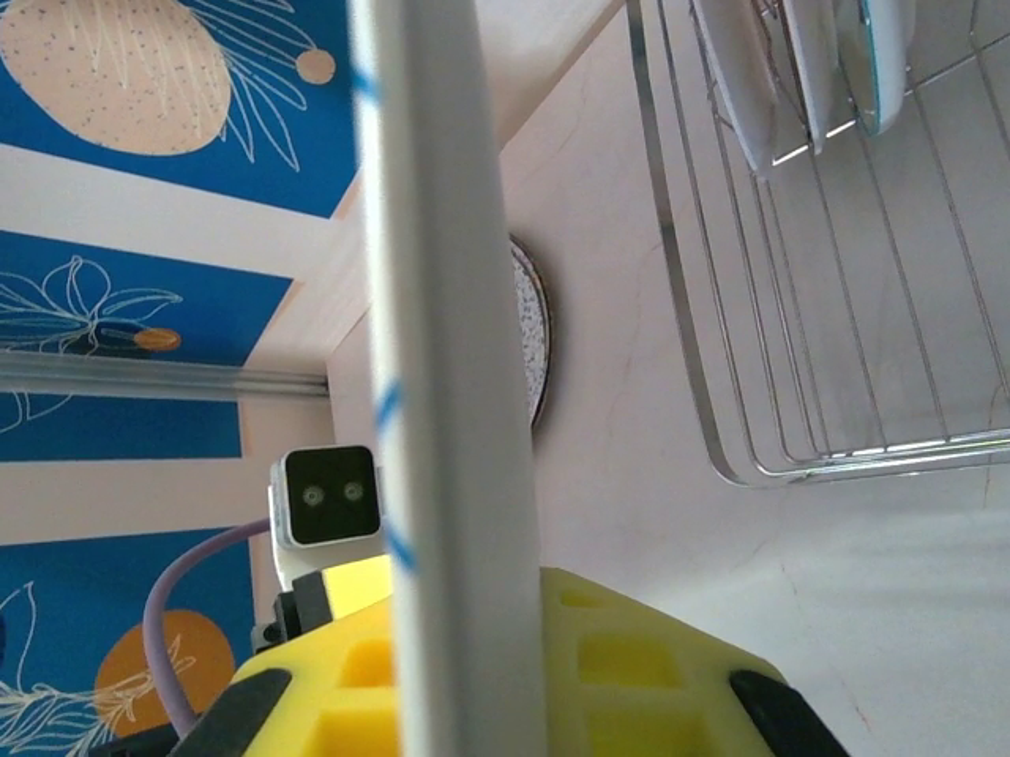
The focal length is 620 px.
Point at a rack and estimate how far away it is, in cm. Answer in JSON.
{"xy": [840, 284], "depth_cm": 39.0}
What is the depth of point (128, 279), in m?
0.754
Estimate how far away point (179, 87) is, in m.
0.549
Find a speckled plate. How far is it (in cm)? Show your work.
Position in the image: (534, 308)
Edge pixels: (527, 254), (544, 406)
Size in the image = √((544 - 527)² + (406 - 254)²) = 153 px
Real size ≈ 14.9 cm
Distance = focal length × real size / size in the image = 620 × 14.9 / 153 = 60.4 cm
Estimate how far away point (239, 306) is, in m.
0.856
